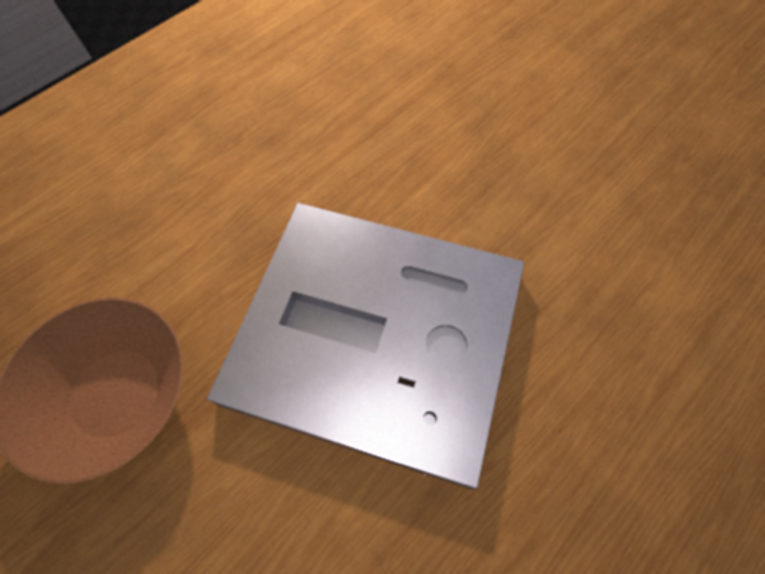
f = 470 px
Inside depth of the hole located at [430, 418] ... 0.013 meters
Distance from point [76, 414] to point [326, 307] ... 0.176 meters
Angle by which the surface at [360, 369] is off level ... 0°
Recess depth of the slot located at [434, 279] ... 0.005 meters
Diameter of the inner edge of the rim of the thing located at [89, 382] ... 0.110 meters
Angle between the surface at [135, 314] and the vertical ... 41°
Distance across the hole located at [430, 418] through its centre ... 0.009 meters
